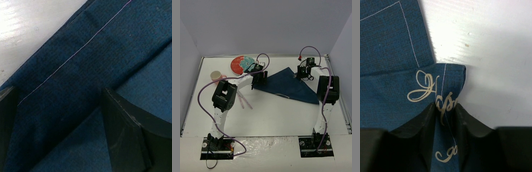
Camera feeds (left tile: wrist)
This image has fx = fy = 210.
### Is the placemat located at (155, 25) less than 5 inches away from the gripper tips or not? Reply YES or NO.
YES

